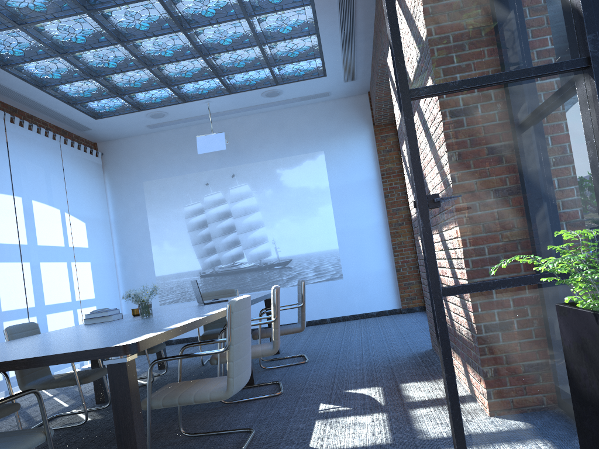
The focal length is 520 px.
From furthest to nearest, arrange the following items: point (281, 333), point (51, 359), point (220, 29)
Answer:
point (220, 29)
point (281, 333)
point (51, 359)

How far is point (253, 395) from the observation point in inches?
180

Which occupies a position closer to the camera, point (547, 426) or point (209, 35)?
point (547, 426)

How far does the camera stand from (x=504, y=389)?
210cm

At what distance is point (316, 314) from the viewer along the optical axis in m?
9.35

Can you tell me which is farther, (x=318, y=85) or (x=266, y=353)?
(x=318, y=85)

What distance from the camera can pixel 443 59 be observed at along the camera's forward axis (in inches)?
85.2

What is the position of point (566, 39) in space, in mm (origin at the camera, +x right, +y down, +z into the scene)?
(1087, -838, 2111)

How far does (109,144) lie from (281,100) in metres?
3.46

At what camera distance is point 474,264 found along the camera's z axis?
2.12m

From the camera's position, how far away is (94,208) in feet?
30.4

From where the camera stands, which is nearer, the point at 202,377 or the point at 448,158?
the point at 448,158

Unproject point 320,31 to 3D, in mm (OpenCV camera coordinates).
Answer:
(265, -2726, 6602)

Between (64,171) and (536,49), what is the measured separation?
796 centimetres

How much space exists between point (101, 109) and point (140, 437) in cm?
690

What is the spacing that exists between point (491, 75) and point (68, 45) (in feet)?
18.0

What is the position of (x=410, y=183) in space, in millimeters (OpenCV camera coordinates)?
(1107, -615, 5148)

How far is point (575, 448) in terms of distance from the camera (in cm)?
206

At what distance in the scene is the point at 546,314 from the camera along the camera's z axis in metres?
2.09

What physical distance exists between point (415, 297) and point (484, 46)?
7.24m

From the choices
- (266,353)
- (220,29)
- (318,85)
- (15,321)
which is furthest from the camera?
(318,85)

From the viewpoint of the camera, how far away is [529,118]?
83.4 inches

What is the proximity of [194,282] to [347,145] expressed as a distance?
476 cm
